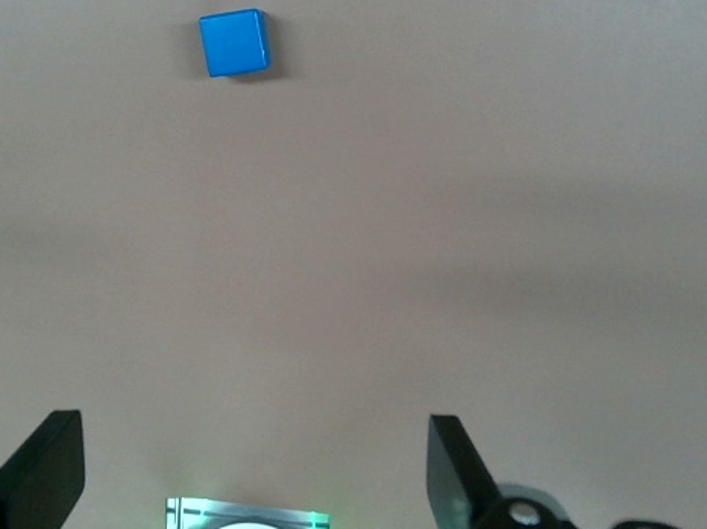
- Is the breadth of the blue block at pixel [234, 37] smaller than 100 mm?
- yep
